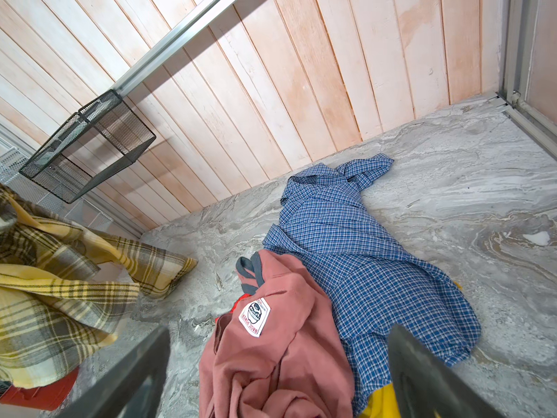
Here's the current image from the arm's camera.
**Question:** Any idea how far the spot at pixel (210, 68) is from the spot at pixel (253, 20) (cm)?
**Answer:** Looks like 13.7 cm.

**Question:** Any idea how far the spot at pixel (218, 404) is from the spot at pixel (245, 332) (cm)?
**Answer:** Looks like 7.4 cm.

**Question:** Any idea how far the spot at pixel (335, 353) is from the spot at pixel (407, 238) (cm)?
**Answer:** Looks like 19.7 cm.

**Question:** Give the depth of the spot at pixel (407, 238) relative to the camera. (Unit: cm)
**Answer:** That's 36.1 cm.

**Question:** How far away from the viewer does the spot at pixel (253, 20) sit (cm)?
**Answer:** Its depth is about 45.2 cm.

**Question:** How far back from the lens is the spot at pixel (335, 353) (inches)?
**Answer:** The spot at pixel (335, 353) sits about 10.5 in away.

